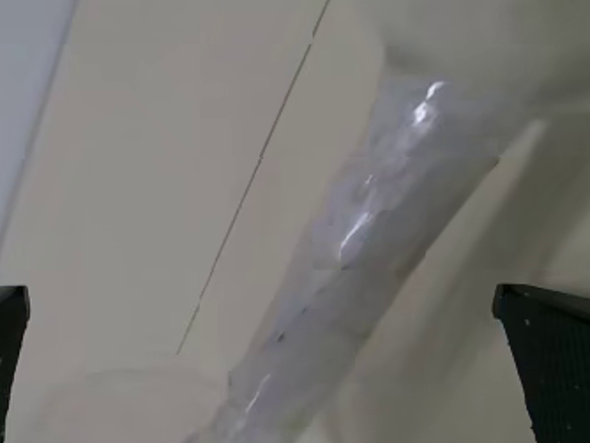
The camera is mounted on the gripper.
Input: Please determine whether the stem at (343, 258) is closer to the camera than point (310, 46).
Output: yes
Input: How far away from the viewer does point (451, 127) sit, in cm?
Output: approx. 9.3 cm
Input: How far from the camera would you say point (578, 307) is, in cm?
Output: approx. 9.1 cm
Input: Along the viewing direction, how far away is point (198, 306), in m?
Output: approx. 0.239 m
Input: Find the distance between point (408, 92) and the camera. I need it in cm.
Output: approx. 9.8 cm
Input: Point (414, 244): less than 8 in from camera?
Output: yes
